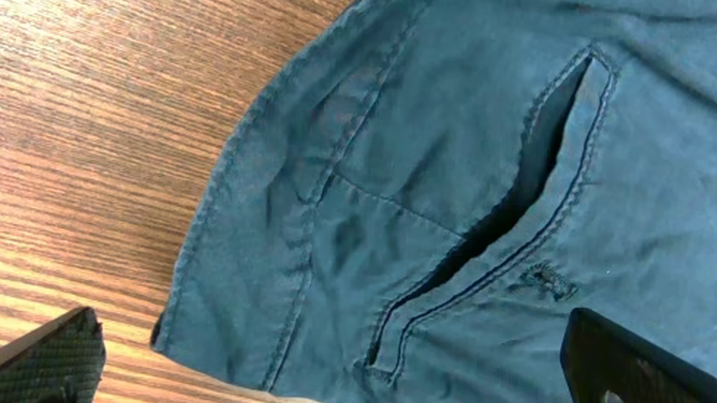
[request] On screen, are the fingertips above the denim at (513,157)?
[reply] no
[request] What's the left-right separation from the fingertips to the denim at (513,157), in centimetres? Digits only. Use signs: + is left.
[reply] -6
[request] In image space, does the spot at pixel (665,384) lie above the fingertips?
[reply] no
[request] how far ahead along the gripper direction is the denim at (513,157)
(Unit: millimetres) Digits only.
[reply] 82
